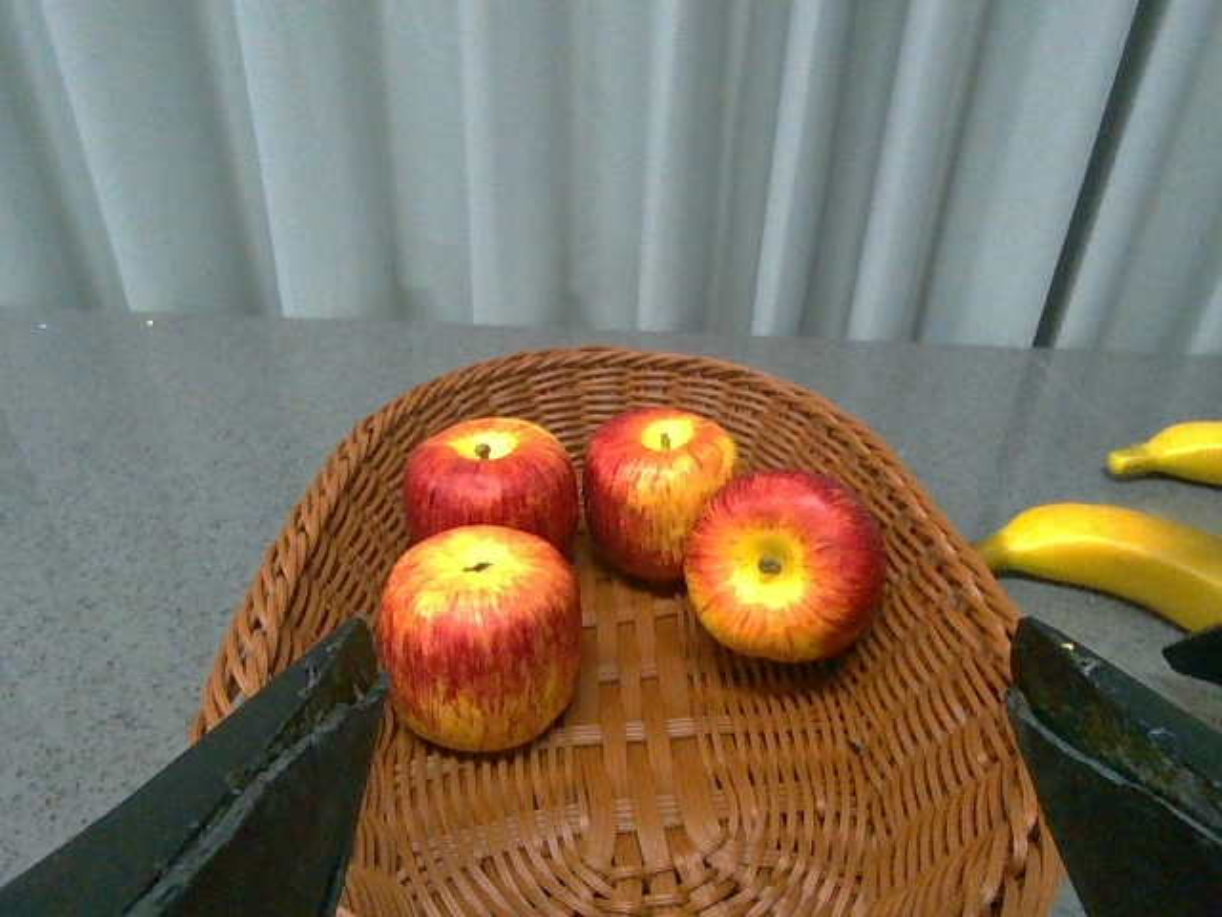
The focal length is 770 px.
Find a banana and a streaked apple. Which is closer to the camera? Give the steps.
Banana: pixel (1156, 562), depth ≈ 34.0 cm
Streaked apple: pixel (787, 554), depth ≈ 25.9 cm
Comparison: 25.9 < 34.0
Closer: streaked apple
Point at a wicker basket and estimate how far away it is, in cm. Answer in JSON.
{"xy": [707, 782], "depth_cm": 25.0}
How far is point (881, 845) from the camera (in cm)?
22.5
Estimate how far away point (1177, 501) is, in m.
0.439
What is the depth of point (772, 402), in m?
0.392
